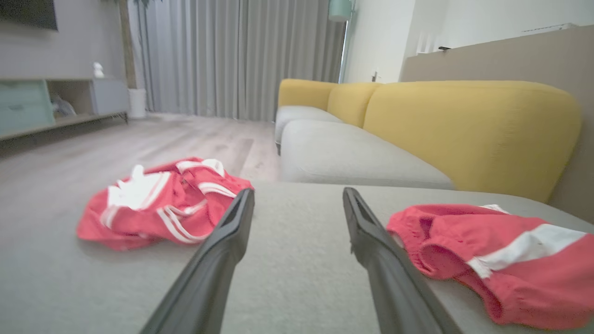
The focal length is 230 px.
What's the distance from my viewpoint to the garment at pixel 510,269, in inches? About 9.5 in
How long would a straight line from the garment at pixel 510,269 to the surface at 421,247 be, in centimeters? About 9.8 cm
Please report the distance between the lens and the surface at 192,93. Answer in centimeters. About 341.8 cm
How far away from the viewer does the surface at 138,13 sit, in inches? About 117.8 in
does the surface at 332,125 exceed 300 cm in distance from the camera No
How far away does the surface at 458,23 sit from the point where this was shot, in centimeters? About 154.2 cm
